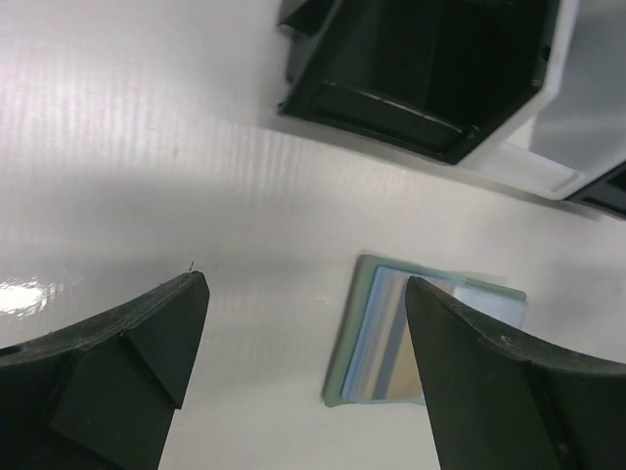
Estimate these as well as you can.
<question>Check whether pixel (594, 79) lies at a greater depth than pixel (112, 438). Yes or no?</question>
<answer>Yes</answer>
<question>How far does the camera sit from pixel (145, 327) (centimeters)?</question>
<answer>9.6 cm</answer>
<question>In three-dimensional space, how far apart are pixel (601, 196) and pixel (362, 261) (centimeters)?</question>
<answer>21.3 cm</answer>
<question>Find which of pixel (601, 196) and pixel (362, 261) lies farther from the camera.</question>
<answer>Pixel (601, 196)</answer>
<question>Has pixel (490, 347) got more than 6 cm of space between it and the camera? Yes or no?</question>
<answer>Yes</answer>
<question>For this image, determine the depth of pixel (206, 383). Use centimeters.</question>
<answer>22.0 cm</answer>
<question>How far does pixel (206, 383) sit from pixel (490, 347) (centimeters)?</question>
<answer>18.4 cm</answer>
